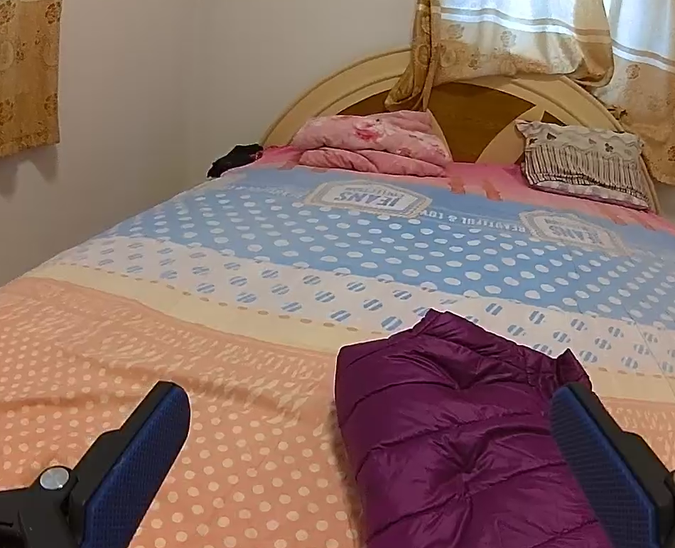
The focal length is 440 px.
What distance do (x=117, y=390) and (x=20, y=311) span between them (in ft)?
0.854

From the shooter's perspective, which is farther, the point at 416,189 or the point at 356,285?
the point at 416,189

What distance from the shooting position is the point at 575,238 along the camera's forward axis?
3.334 feet

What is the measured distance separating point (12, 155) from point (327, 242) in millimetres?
1224

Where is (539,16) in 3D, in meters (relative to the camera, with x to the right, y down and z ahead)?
(0.839, -1.088, 1.469)

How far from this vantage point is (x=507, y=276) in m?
0.768

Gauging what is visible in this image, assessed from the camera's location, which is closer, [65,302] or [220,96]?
[65,302]

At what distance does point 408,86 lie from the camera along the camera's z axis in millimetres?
1729

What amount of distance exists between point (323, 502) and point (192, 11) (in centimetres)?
236.5

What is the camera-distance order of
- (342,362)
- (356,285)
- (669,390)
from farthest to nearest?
(356,285)
(669,390)
(342,362)

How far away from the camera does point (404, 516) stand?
256 mm

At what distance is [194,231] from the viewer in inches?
33.65

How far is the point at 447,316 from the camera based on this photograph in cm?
40.1

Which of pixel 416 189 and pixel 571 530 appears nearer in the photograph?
pixel 571 530

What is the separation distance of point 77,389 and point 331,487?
0.285 meters

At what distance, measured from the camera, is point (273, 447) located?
0.381m

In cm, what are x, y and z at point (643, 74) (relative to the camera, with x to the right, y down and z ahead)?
(137.4, -90.2, 146.8)

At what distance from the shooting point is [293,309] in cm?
61.5

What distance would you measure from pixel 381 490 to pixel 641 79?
2074mm

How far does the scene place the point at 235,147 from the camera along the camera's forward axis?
81.14 inches

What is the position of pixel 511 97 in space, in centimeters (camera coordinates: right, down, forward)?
(74.3, -76.2, 167.3)

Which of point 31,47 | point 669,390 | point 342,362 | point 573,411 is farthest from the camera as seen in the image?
point 31,47
